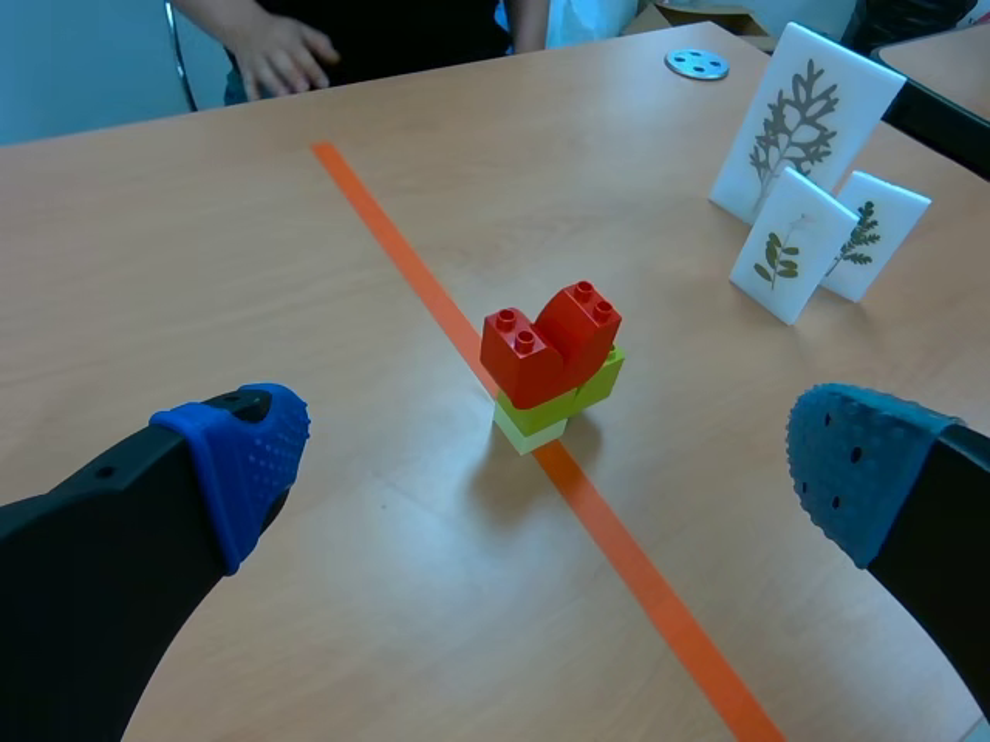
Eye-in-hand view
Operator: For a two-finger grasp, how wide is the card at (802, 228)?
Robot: About 2.4 inches, judging by the image.
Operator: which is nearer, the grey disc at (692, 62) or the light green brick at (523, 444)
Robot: the light green brick
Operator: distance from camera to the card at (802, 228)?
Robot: 16.5 inches, roughly.
